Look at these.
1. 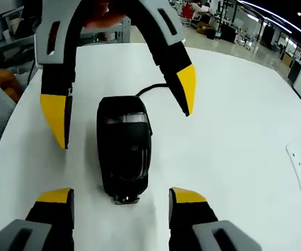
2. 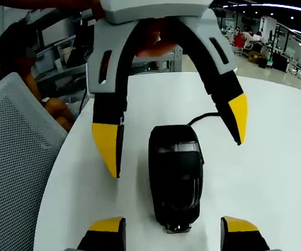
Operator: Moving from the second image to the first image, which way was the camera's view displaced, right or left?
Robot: right
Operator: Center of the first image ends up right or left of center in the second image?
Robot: right
